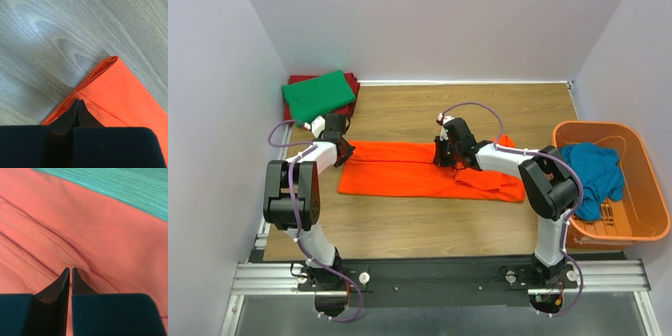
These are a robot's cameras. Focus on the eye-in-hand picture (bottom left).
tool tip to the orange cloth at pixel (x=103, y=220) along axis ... 4 centimetres
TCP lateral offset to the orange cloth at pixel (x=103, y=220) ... 4 centimetres to the right
